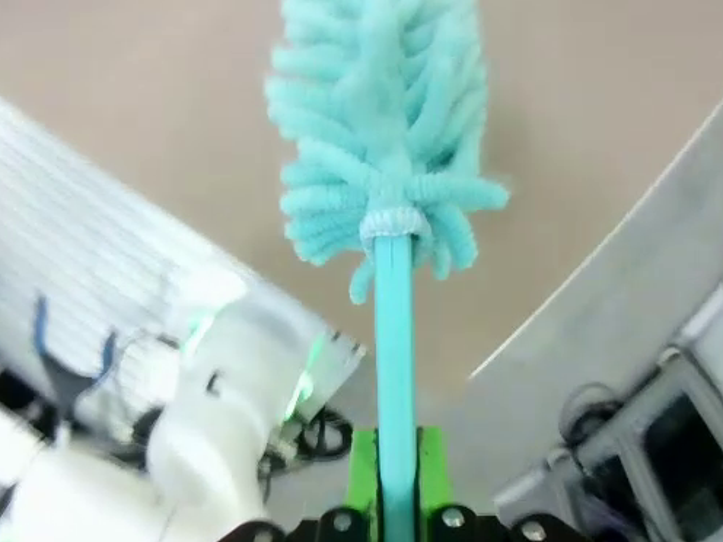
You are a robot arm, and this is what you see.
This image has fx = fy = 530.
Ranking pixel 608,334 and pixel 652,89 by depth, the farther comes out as pixel 608,334.
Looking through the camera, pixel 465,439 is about 1624 millimeters away.
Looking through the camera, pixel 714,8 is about 344 millimeters away.
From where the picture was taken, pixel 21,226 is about 645 millimeters away.
